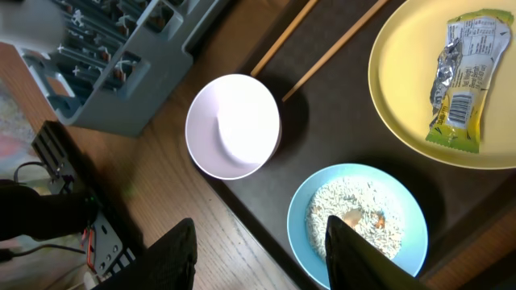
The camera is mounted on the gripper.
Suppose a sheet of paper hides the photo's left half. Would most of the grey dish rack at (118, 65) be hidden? yes
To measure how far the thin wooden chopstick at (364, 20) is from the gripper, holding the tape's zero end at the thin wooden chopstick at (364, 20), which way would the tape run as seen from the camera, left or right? left
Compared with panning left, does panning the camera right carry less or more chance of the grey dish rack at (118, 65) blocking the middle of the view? less
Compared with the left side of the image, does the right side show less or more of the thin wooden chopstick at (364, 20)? more
